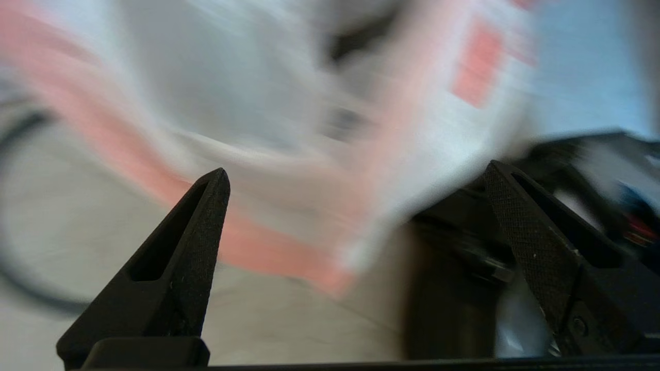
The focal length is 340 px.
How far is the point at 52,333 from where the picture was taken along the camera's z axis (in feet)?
1.362

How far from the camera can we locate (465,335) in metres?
0.374

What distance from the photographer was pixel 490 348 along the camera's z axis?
0.347 meters

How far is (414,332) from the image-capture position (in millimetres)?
507

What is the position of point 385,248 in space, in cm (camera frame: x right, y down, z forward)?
(8.9, 9.6, 54.7)

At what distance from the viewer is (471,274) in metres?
0.381

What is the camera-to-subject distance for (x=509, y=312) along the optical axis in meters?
0.349

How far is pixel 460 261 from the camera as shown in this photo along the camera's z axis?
394 millimetres

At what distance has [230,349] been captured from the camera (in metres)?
0.471

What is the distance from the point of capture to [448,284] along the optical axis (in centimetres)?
41.6
